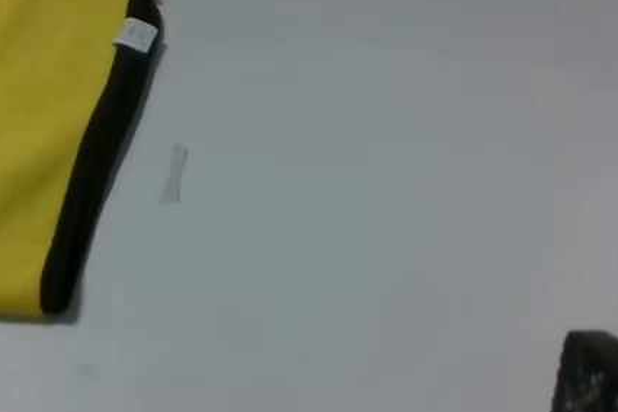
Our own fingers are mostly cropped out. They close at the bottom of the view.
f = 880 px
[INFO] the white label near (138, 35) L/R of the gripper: left
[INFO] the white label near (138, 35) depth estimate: 518 mm
